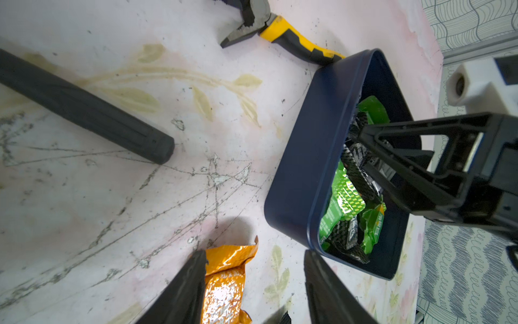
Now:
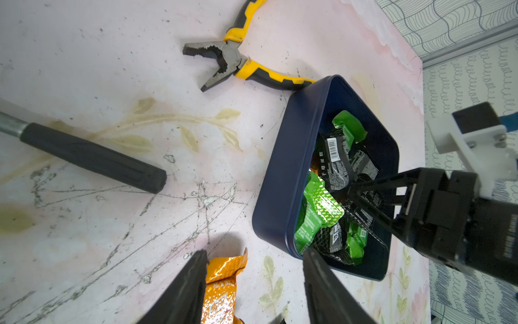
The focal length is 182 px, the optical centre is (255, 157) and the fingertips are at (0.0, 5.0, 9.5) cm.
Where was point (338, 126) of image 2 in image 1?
[362, 112]
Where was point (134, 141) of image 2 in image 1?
[136, 97]
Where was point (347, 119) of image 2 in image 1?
[372, 105]
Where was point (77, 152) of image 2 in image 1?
[63, 100]
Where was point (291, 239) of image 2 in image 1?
[315, 231]
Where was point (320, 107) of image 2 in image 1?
[357, 83]
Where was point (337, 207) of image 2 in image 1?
[358, 200]
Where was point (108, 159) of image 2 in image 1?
[103, 114]
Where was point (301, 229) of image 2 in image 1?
[321, 220]
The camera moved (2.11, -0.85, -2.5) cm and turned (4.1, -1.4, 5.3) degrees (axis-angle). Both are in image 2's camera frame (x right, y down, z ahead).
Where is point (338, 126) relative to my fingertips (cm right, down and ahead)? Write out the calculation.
Match in image 1: (362, 112)
Lens distortion: small
Corrected for the turn = (362, 112) rotated by (-4.1, 1.4, -5.3) degrees = (362, 115)
Disparity in x = 362 - 338 = 24 px
Pixels from centre = 362 - 255 = 107 px
Depth = (focal length × move right - pixels from centre × move ahead) / disparity = (182 × 2.11 - 107 × (-2.5)) / 24 = (384.02 - (-267.5)) / 24 = 651.52 / 24 = 27.1 cm
Right of the camera ≈ 12.4 cm
Down from the camera ≈ -4.3 cm
Offset = (right, down, depth) - fingertips = (12.4, -4.3, 27.1) - (0.0, 5.0, 9.5) = (12.4, -9.3, 17.6) cm
Is that point where the fingertips would close? no
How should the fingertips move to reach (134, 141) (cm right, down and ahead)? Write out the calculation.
Match in image 1: (136, 97)
Lens distortion: small, but non-square pixels can throw off triangulation
Estimated depth ≈ 14.3 cm
Right of the camera = (x - centre x) × depth / focal length = (134 - 255) × 14.3 / 182 = -9.5 cm
Down from the camera = (y - centre y) × depth / focal length = (141 - 157) × 14.3 / 182 = -1.3 cm
Offset = (right, down, depth) - fingertips = (-9.5, -1.3, 14.3) - (0.0, 5.0, 9.5) = (-9.5, -6.3, 4.8) cm
Is that point where the fingertips would close? no
